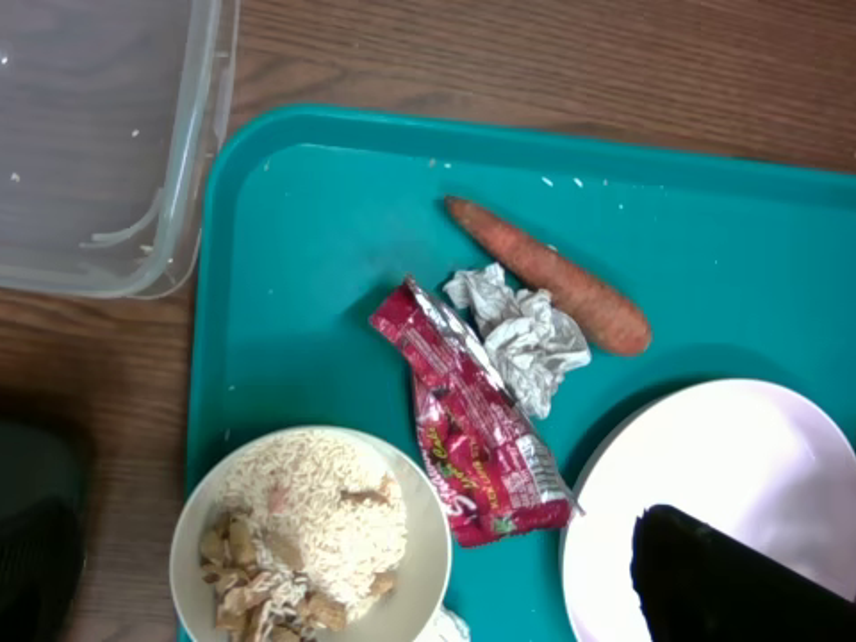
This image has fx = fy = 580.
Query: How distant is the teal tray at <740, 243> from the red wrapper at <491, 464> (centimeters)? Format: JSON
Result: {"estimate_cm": 19.6}
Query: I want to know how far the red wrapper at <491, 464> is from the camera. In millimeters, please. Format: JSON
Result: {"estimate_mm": 273}
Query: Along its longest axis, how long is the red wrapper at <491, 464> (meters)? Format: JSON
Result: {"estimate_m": 0.131}
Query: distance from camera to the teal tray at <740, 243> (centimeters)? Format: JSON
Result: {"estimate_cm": 32.4}
